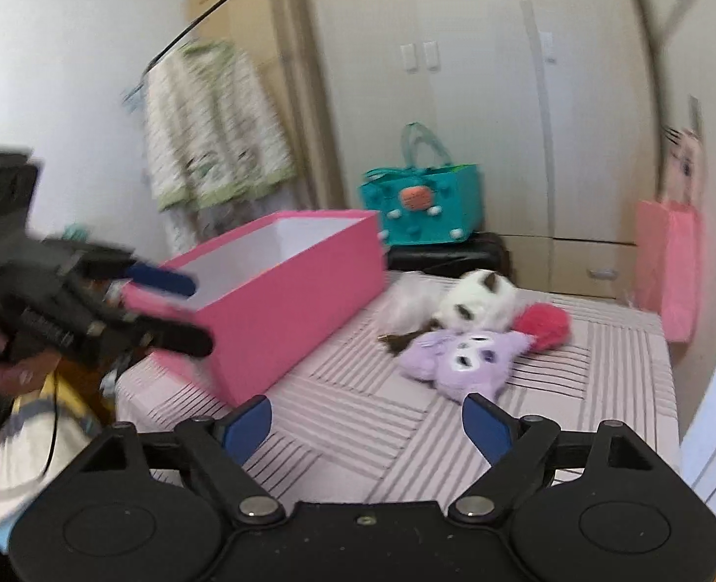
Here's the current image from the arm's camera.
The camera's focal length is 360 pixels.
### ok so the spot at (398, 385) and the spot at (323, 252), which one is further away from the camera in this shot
Probably the spot at (323, 252).

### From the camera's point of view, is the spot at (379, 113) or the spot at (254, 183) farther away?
That's the spot at (254, 183).

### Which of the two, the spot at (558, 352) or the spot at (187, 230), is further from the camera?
That would be the spot at (187, 230).

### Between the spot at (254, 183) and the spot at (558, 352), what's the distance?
My estimate is 125.9 cm.

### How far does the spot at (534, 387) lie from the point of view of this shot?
29.3 cm from the camera.

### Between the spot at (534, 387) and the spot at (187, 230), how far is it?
125.2 cm

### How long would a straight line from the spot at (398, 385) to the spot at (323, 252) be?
They're about 16.5 cm apart.

